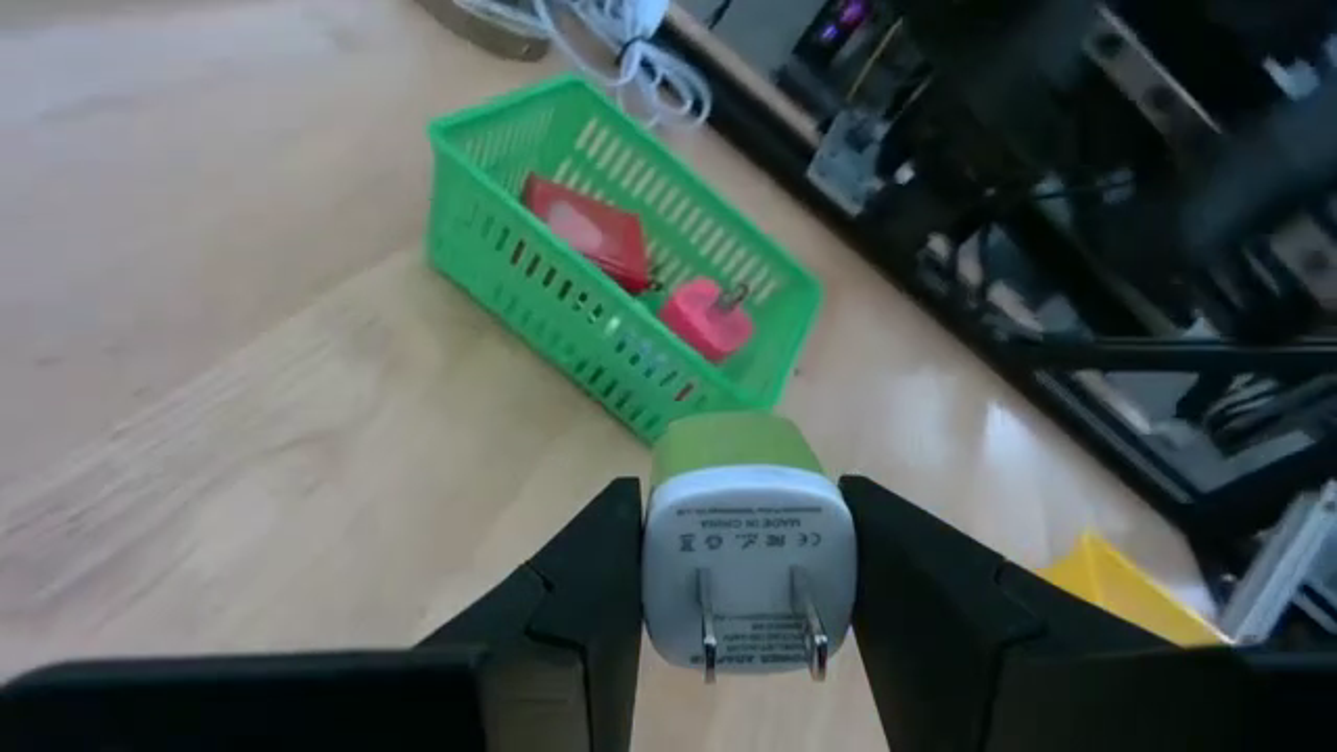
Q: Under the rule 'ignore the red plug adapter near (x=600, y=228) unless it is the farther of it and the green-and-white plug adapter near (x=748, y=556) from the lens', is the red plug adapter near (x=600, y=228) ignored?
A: No
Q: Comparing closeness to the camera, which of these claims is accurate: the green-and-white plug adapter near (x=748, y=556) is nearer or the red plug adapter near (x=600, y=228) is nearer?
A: The green-and-white plug adapter is nearer
